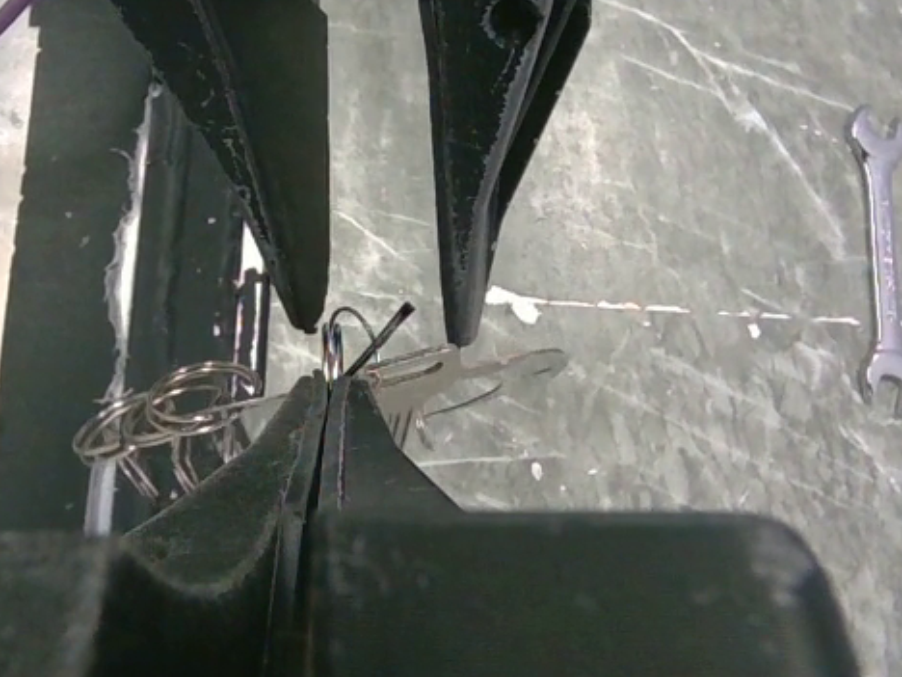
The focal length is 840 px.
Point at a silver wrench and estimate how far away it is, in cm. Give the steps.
Pixel: (877, 145)
Edges: (877, 125), (891, 381)
Size in pixels = √((891 − 877)² + (381 − 125)²) = 256 px
Real size ≈ 14.7 cm
Distance = focal length × real size ÷ size in pixels = 840 × 14.7 ÷ 256 = 48.2 cm
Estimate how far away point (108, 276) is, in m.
0.394
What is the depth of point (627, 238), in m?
0.440
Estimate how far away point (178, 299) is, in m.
0.399
